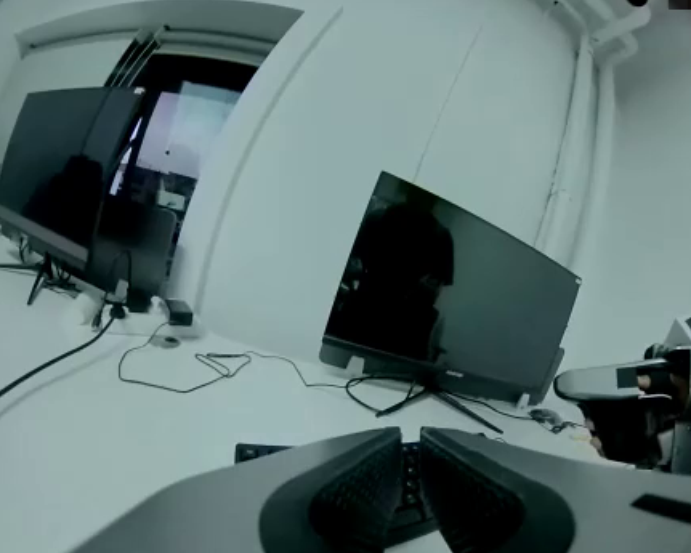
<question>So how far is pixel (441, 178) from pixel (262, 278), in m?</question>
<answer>Estimated: 0.612 meters.</answer>
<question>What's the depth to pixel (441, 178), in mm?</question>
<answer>It's roughly 705 millimeters from the lens.</answer>
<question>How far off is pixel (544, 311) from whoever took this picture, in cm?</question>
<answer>Somewhere near 48.8 centimeters.</answer>
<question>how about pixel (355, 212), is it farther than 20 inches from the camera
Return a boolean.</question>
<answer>True</answer>
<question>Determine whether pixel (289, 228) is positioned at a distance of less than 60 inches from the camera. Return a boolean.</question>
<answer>True</answer>
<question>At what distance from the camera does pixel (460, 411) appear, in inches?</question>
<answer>The camera is 20.2 inches from pixel (460, 411).</answer>
